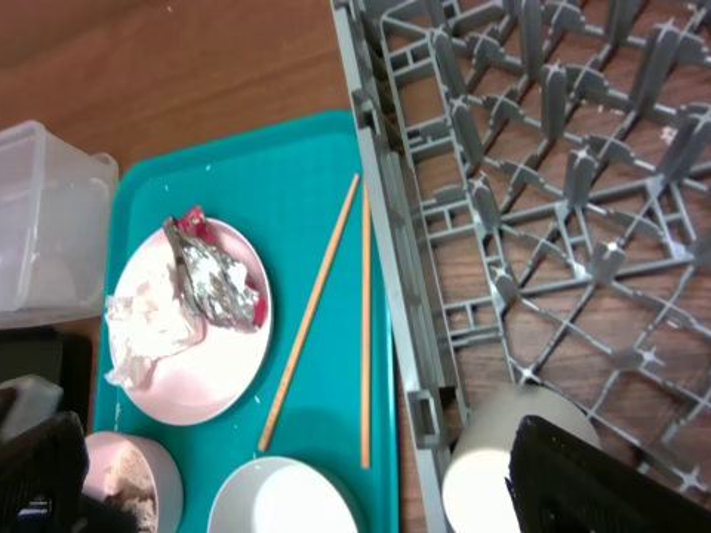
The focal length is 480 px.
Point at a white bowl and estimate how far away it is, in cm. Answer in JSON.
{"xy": [276, 498], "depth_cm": 36.9}
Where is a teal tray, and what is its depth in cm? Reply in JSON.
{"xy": [265, 178], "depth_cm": 44.6}
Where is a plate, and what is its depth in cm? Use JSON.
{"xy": [203, 376], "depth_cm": 43.1}
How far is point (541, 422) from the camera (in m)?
0.087
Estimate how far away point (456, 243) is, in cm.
35.1
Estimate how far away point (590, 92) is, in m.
0.320
